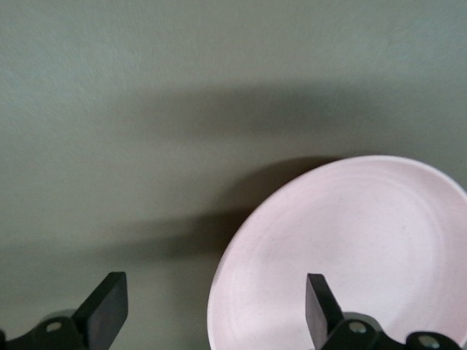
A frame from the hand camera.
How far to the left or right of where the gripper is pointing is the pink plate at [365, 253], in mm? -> 103 millimetres to the right
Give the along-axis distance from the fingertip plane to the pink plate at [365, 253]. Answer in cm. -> 8.0 centimetres
